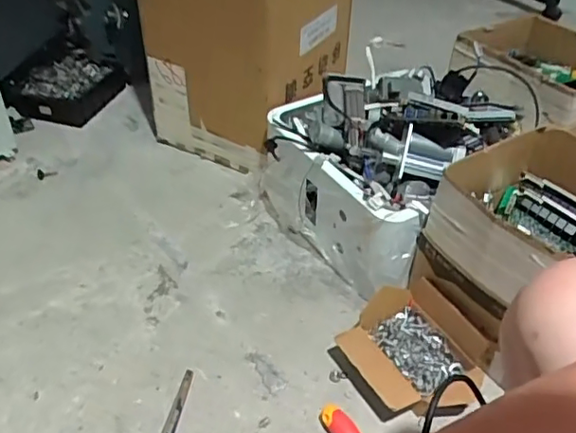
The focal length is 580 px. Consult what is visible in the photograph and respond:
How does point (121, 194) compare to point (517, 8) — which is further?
point (517, 8)

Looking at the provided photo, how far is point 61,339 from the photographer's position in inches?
37.12

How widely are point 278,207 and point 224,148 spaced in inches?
7.29

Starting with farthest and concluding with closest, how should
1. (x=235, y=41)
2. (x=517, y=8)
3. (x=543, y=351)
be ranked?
1. (x=517, y=8)
2. (x=235, y=41)
3. (x=543, y=351)

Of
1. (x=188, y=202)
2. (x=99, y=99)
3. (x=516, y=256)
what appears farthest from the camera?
(x=99, y=99)

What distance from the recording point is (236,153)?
1.217 metres

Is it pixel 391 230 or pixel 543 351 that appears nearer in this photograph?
pixel 543 351

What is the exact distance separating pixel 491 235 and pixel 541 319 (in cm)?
42.0

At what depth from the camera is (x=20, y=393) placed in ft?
2.884

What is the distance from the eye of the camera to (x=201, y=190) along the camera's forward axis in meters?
1.200

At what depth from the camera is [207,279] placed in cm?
105.3

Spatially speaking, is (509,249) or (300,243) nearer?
(509,249)

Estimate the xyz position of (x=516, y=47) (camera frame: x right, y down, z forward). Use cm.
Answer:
(48.3, -35.6, 120.4)

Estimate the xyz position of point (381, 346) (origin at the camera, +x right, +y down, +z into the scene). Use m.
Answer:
(0.148, 0.206, 0.919)

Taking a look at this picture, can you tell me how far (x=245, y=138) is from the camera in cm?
118.4

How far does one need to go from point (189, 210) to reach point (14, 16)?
0.708 meters

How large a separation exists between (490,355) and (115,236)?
0.690m

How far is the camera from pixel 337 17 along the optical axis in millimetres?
1152

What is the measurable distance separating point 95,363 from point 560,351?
2.398 ft

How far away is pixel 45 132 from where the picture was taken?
1312 mm

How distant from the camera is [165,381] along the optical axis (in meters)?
0.897

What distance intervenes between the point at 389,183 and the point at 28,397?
2.088 ft

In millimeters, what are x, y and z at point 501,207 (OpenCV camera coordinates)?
(370, -15, 992)
